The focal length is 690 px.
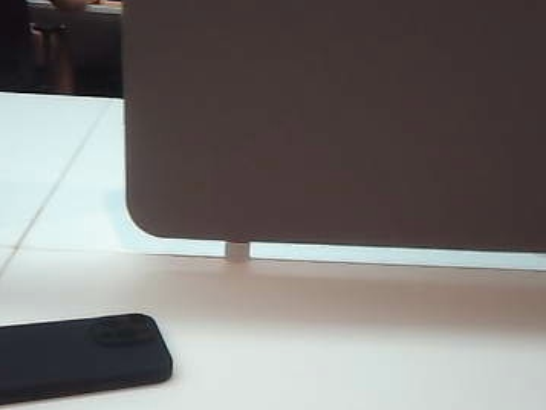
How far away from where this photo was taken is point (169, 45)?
1.802 feet

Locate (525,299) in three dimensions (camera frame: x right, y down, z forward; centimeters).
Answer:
(21.6, 8.1, 60.3)

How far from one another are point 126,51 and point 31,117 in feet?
2.04

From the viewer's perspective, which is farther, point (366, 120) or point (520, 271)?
point (520, 271)

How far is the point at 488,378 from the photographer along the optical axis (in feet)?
1.56

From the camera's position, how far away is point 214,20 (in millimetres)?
546

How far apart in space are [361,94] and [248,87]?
0.305 ft

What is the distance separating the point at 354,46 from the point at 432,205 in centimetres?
15.8

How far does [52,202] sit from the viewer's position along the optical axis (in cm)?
74.1

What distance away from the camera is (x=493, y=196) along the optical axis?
2.050ft

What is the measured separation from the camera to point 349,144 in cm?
59.4

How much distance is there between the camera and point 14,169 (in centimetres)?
84.3

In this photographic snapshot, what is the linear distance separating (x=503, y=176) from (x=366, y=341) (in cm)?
21.1

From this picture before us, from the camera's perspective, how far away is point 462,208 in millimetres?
626

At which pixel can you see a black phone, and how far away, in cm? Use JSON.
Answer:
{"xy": [35, 361], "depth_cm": 42.8}

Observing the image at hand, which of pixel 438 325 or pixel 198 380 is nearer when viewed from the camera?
pixel 198 380

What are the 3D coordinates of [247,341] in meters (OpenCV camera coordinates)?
(-0.019, 0.099, 0.496)

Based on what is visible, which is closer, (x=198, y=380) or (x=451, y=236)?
(x=198, y=380)
